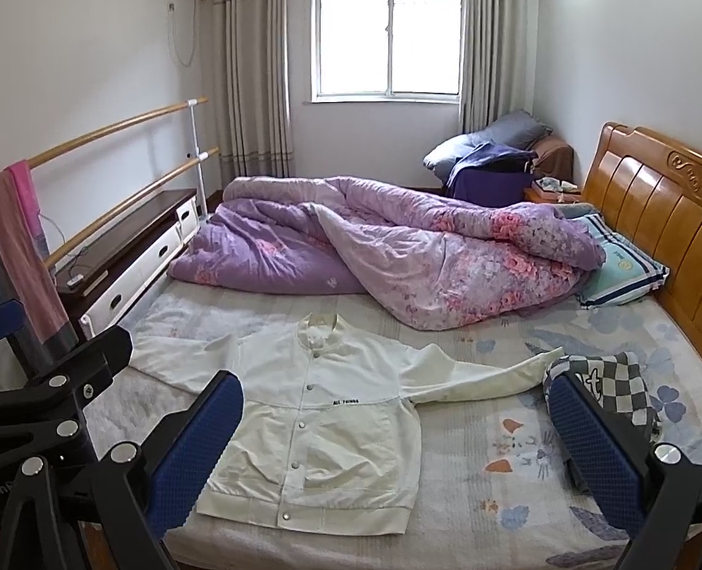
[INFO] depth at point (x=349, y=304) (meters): 1.25
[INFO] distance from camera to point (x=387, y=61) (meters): 2.94
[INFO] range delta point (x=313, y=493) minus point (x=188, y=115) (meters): -2.16
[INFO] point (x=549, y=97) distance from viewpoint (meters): 2.49
